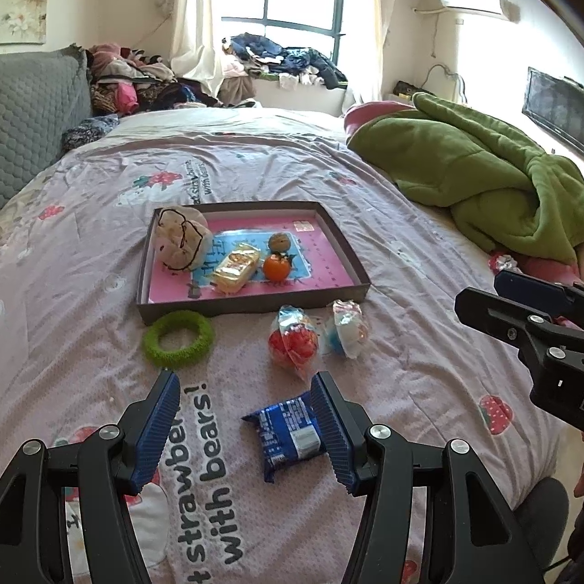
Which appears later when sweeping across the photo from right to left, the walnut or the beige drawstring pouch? The beige drawstring pouch
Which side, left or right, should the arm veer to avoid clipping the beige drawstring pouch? Right
